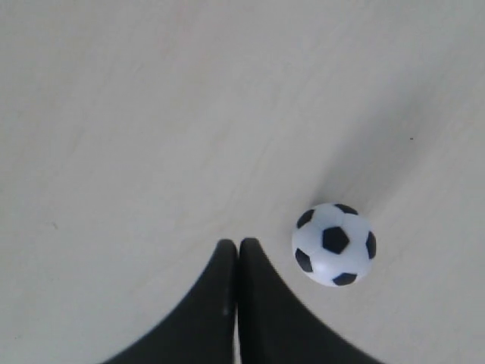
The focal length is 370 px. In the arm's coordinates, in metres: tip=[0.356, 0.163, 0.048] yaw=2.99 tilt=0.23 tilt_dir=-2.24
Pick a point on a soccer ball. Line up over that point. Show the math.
Soccer ball: pixel (333, 244)
Spot straight below the gripper: (224, 214)
Offset right in the picture: about 0.041 m
Offset up in the picture: about -0.002 m
Picture right, in the arm's axes = (cos(yaw), sin(yaw)) = (cos(2.99), sin(2.99)) = (-0.989, 0.151)
Picture up, in the arm's axes = (-sin(yaw), cos(yaw)) = (-0.151, -0.989)
Move = offset right * picture right + offset up * picture up = 0.041 * (-0.989, 0.151) + (-0.002) * (-0.151, -0.989) = (-0.040, 0.008) m
Target = tip + move = (0.356, 0.163) + (-0.040, 0.008) = (0.316, 0.171) m
Length of the move = sqrt((-0.040)^2 + 0.008^2) = 0.041 m
Already lined up (within 0.02 m)? 0.041 >= 0.02, so no
